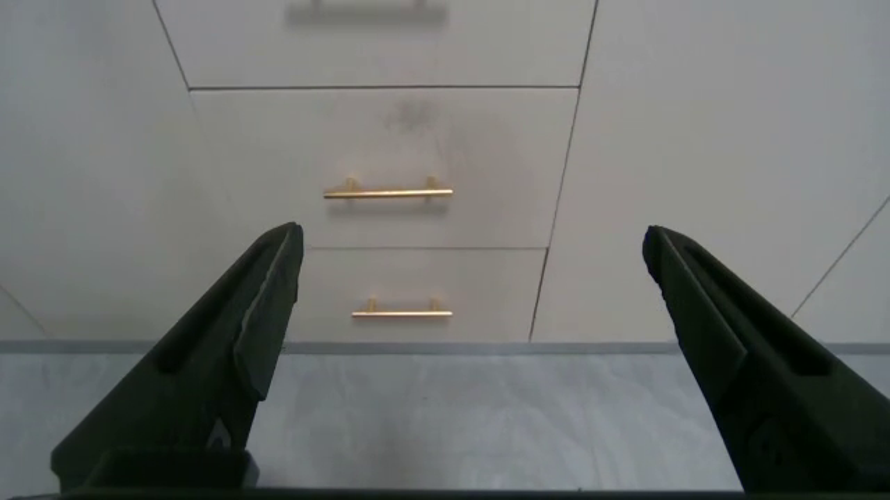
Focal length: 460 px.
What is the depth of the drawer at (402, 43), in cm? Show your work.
Physical size: about 38.0 cm
Edges: (173, 43), (586, 43)
Apparent size = 586 - 173 = 413 px
Distance from the camera = focal length * physical size / apparent size = 460 * 38.0 / 413 = 42.3 cm
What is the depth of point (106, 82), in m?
0.45
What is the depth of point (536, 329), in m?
0.69
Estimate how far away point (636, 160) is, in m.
0.49
